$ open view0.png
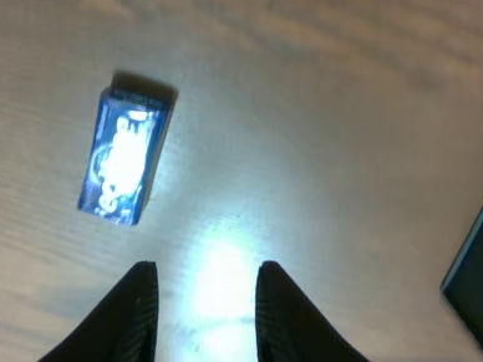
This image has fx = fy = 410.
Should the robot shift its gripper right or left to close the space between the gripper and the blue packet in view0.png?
Left.
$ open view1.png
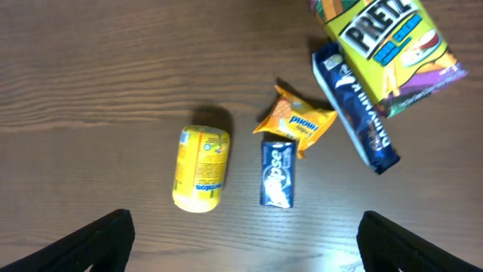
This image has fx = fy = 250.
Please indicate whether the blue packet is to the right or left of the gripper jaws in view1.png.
Right.
